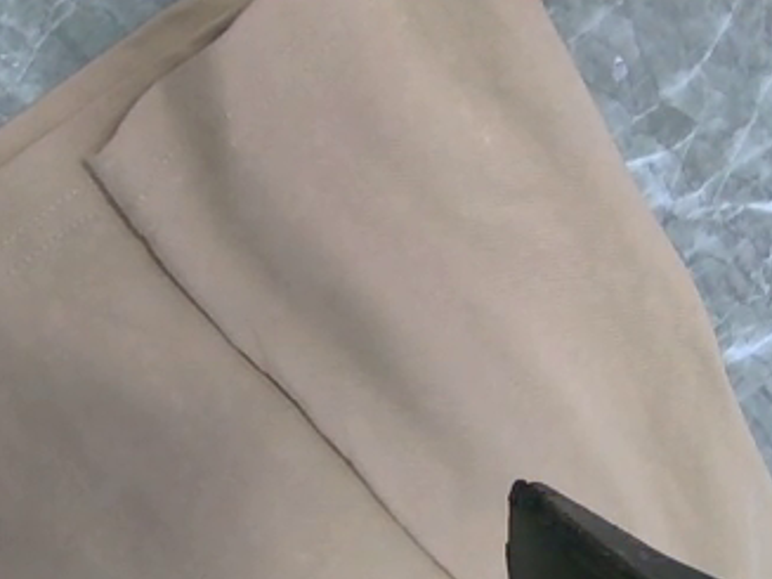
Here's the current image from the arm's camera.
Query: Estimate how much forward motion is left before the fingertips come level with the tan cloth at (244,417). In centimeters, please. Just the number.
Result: 8.3
